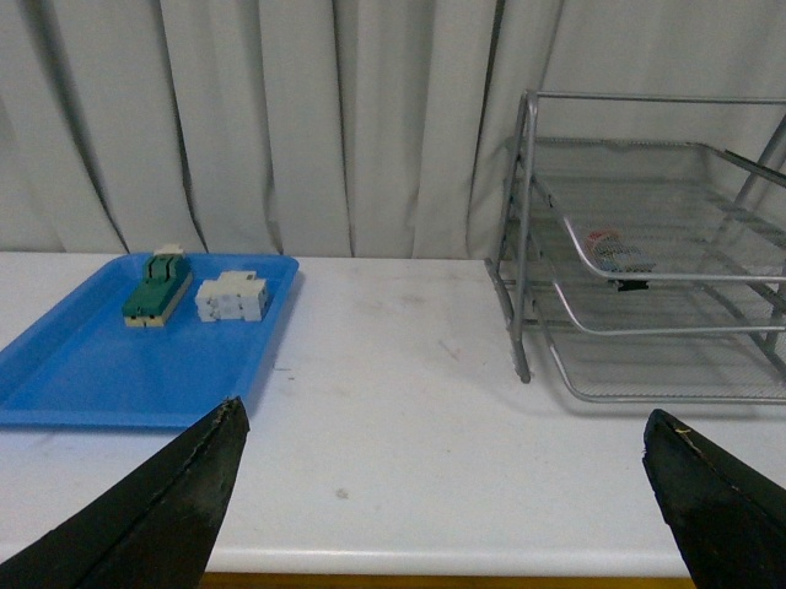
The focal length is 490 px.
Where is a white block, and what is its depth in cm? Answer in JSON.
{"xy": [231, 298], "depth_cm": 58.0}
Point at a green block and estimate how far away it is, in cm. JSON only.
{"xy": [155, 296], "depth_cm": 58.5}
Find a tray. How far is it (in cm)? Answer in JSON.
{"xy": [112, 369], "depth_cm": 52.2}
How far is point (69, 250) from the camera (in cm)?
72.1
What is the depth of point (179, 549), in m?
0.077
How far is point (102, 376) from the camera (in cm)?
51.2
